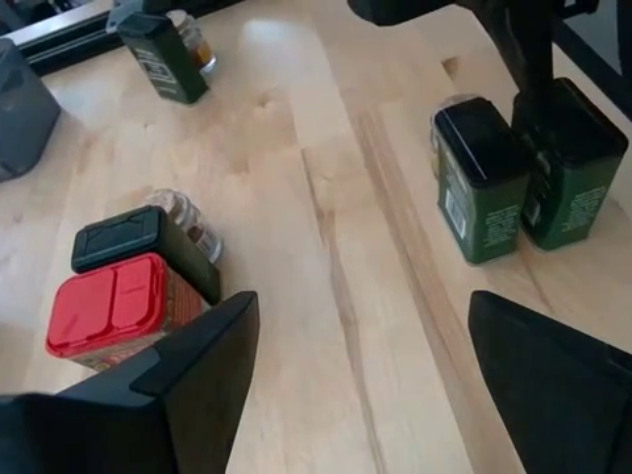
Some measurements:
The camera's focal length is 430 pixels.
the spot at (483,250) depth (from camera)	252 mm
the spot at (217,443) vs the spot at (74,262) nearer	the spot at (217,443)
the spot at (335,383) to the spot at (217,443) straight line	176 mm
greater camera distance (the spot at (287,109), the spot at (335,383))	the spot at (287,109)
estimated depth of the spot at (287,398)	249 mm
